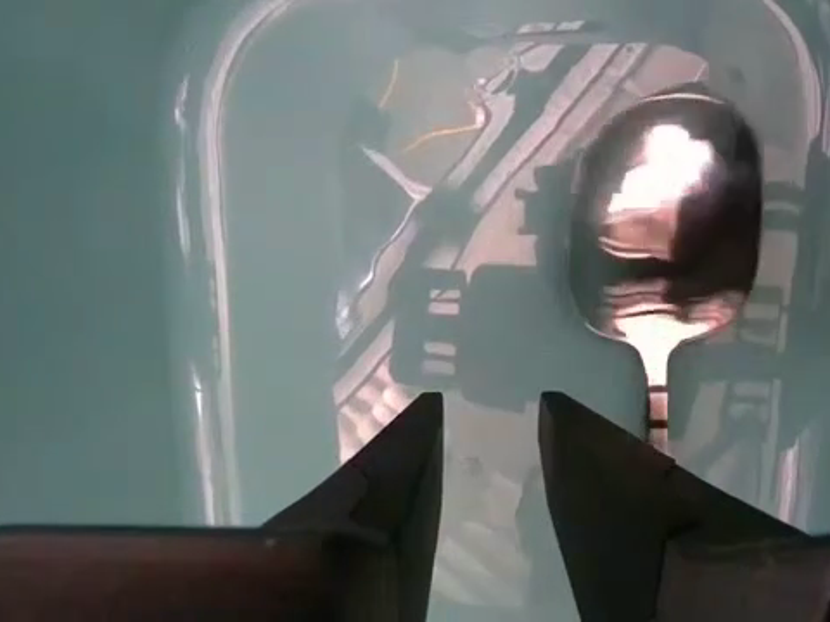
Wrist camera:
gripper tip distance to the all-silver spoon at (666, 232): 51 millimetres
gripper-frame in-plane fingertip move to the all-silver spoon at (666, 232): 36 millimetres right, 33 millimetres up
